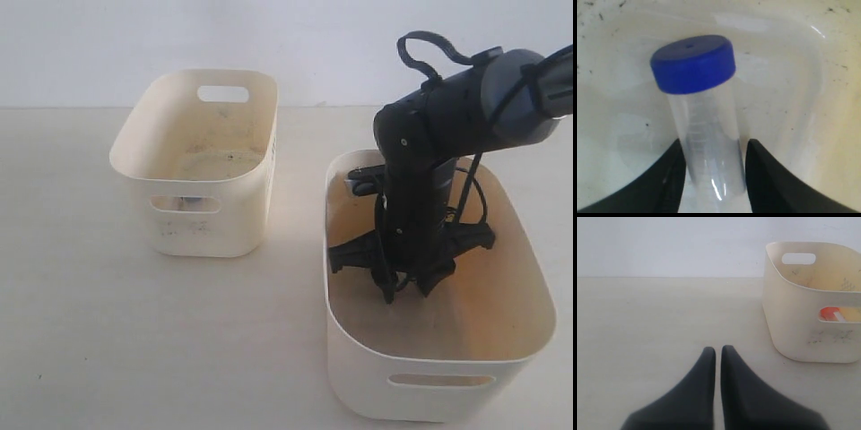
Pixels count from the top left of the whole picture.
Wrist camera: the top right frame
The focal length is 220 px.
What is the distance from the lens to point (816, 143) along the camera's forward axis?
0.126m

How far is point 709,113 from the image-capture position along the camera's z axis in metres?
0.097

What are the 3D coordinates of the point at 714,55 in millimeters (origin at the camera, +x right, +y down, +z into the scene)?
(-1, -15, 81)

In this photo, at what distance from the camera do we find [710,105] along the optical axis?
0.096 metres

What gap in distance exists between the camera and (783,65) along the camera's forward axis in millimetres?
110

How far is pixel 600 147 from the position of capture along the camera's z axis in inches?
4.62

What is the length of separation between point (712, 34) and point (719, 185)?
7.5cm

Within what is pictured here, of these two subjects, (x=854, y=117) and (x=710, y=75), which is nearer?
(x=710, y=75)

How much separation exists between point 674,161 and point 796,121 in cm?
6.9

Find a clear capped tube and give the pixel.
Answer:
(705, 128)

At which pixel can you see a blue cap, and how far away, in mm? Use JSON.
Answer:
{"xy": [693, 64], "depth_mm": 78}

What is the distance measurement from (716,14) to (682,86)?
4.0cm

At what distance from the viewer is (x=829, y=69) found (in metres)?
0.110

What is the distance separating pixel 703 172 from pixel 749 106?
1.60 inches

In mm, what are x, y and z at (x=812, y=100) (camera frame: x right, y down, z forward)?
(50, 2, 117)

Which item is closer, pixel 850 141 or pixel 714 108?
pixel 714 108

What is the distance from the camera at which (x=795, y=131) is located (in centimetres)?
12.3

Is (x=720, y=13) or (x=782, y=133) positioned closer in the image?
(x=720, y=13)

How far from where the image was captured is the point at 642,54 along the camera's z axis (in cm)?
10.3
